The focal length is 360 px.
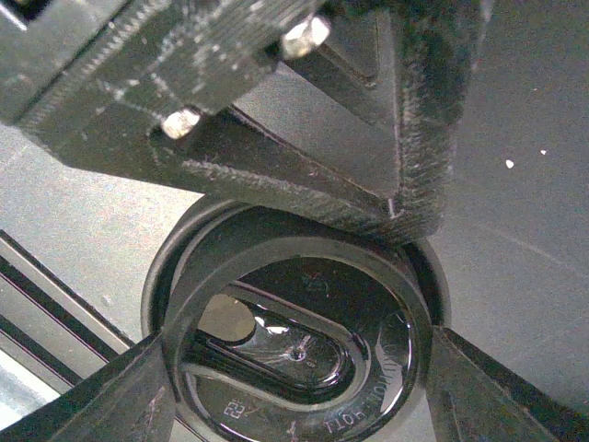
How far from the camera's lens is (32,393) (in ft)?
0.724

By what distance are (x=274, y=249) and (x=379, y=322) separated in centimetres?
3.3

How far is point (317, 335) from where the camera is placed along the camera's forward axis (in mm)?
93

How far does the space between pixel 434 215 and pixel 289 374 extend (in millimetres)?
56

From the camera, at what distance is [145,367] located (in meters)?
0.074

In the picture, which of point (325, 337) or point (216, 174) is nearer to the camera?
point (216, 174)

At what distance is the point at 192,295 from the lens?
3.19 inches

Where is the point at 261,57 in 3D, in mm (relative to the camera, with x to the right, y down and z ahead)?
(-4, -22, 47)

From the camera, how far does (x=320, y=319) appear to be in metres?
0.089

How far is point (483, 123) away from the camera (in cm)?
17.6

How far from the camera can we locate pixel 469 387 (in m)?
0.068

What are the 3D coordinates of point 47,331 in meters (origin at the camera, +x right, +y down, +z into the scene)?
(-0.142, 0.063, 0.207)

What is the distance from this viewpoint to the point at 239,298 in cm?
8.8

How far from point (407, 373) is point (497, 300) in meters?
0.146

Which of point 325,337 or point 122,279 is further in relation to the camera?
point 122,279

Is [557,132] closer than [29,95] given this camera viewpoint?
No

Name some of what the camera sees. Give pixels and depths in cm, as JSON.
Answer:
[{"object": "black lid", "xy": [367, 304], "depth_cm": 8.9}]

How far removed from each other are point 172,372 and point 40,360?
181 millimetres
